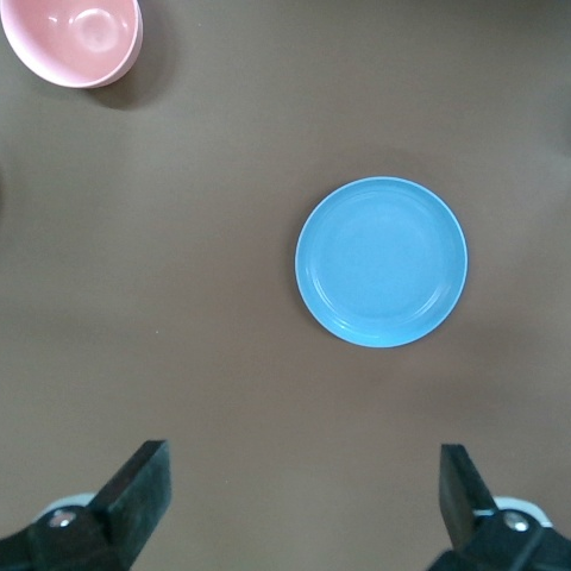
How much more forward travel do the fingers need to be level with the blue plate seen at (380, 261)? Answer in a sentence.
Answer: Along the tool axis, the blue plate seen at (380, 261) sits beyond the tool tip by 392 mm.
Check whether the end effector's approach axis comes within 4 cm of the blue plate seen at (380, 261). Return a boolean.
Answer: False
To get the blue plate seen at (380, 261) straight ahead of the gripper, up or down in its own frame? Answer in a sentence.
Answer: For pointing at the blue plate seen at (380, 261), the required vertical shift in the gripper frame is up.
